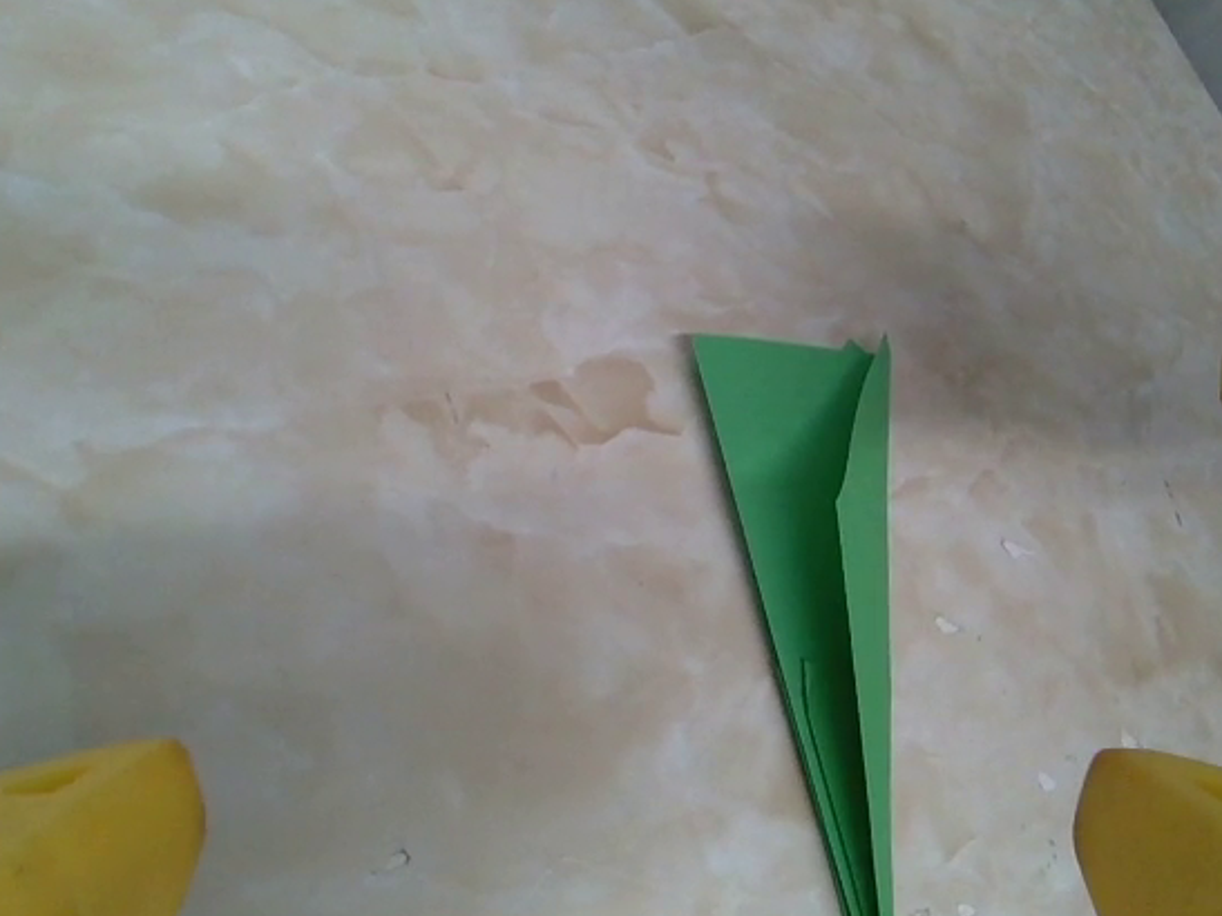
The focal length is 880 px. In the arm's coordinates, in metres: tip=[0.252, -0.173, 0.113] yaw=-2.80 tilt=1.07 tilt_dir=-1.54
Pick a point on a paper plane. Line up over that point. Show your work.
Paper plane: pixel (816, 575)
Spot straight below the gripper: (380, 874)
Offset right in the picture ≈ 0.110 m
Offset up in the picture ≈ 0.084 m
Picture right, in the arm's axes = (cos(yaw), sin(yaw)) = (cos(-2.80), sin(-2.80)) = (-0.942, -0.335)
Picture up, in the arm's axes = (-sin(yaw), cos(yaw)) = (0.335, -0.942)
Move = offset right × picture right + offset up × picture up = 0.110 × (-0.942, -0.335) + 0.084 × (0.335, -0.942) = (-0.075, -0.116) m
New position = tip + move = (0.252, -0.173) + (-0.075, -0.116) = (0.177, -0.289) m
Distance to move = √((-0.075)² + (-0.116)²) = 0.138 m
Lined up before the move (within 0.02 m)? 0.138 ≥ 0.02, so no
